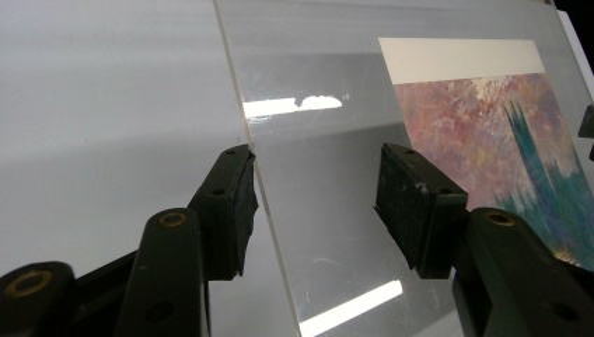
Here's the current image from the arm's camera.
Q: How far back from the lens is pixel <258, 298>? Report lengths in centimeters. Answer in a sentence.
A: Looking through the camera, pixel <258, 298> is about 15.0 centimeters away.
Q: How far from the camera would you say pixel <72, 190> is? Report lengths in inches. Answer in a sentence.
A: The depth of pixel <72, 190> is 5.0 inches.
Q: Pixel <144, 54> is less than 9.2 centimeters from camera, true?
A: nope
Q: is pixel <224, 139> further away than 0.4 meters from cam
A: nope
